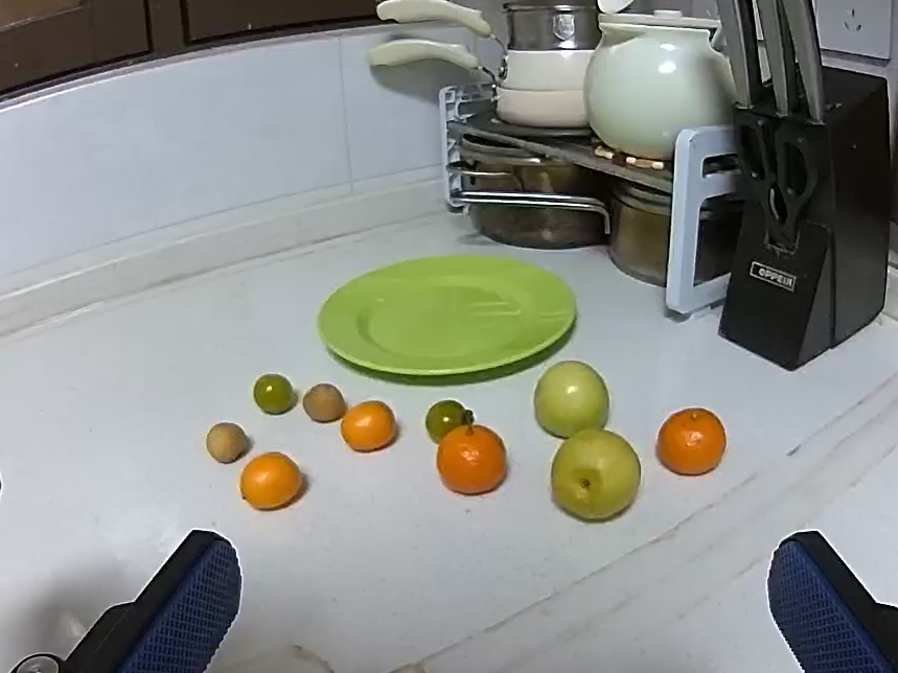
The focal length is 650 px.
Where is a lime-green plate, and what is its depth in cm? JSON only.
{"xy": [434, 315], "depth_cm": 57.4}
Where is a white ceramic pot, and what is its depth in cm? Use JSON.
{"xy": [654, 84], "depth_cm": 49.8}
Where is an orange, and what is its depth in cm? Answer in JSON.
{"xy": [690, 442], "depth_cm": 36.9}
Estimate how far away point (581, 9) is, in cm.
62.2
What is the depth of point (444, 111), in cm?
76.4
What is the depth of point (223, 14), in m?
0.658
